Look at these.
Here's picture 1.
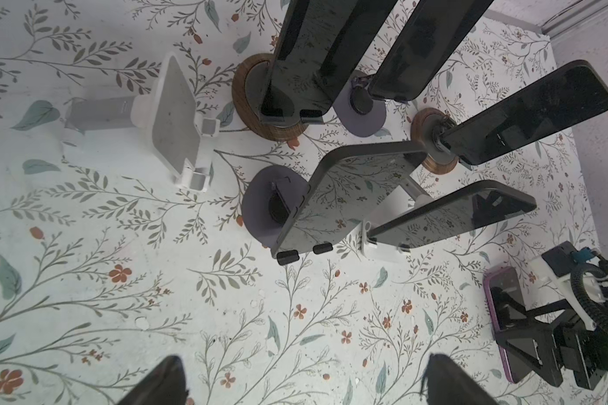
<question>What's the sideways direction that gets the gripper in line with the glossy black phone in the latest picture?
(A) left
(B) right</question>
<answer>B</answer>
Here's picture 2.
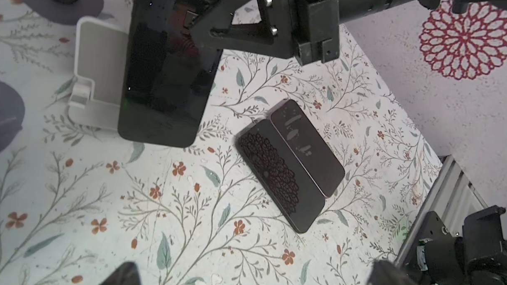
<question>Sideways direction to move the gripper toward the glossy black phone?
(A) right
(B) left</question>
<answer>B</answer>
